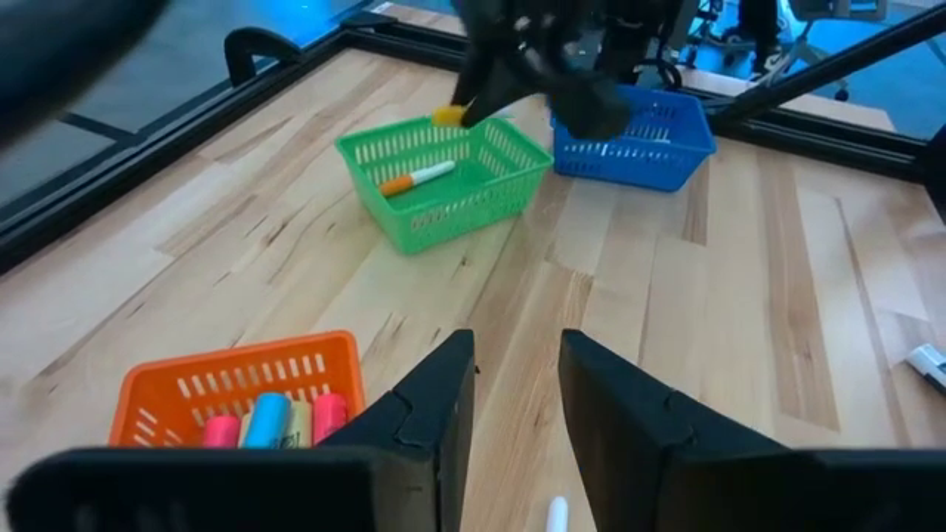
The separation between the fingertips and the orange bin at pixel 244,399 measures 0.217 m.
